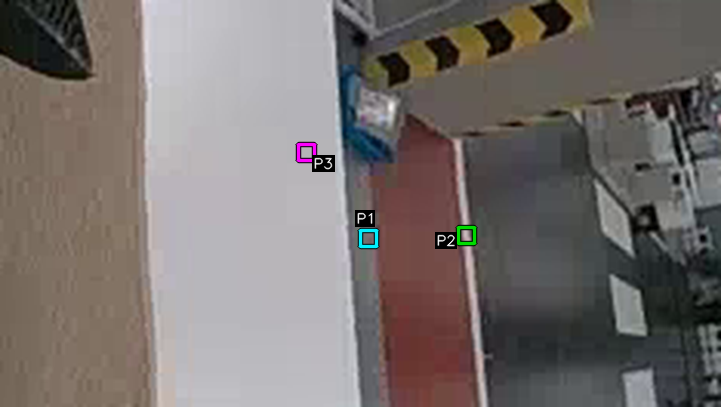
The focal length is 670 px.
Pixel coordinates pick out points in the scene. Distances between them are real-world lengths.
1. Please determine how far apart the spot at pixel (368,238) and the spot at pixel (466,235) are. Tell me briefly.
~0.98m
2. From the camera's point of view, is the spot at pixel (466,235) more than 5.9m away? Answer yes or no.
No
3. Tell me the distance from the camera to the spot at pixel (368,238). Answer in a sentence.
It's about 2.29m away.
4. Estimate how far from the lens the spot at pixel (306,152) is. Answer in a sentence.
It's roughly 0.50m from the lens.
